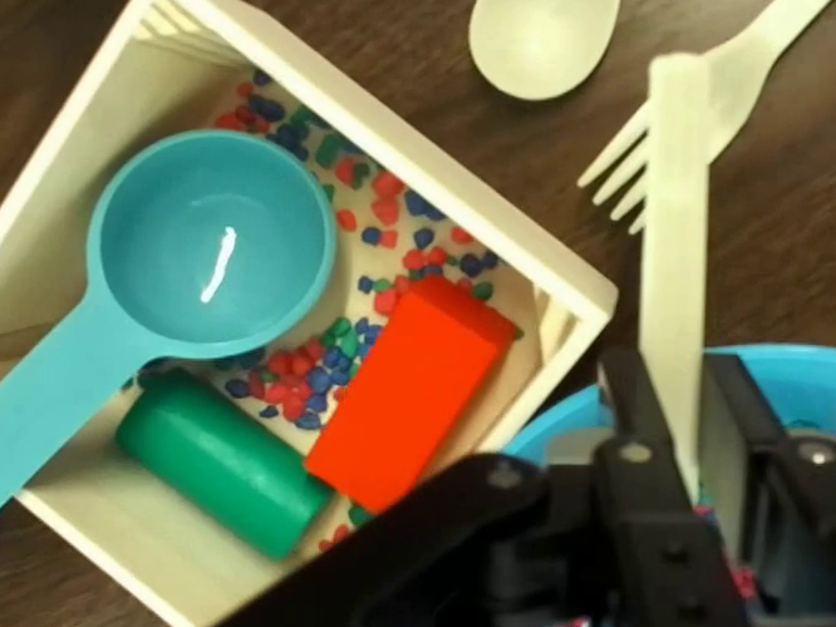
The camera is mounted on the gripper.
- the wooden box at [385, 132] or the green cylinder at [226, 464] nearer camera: The wooden box
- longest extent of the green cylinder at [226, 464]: 60 millimetres
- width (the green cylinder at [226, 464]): 28 millimetres
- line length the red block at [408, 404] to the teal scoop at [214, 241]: 70 millimetres
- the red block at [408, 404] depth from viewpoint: 241 millimetres
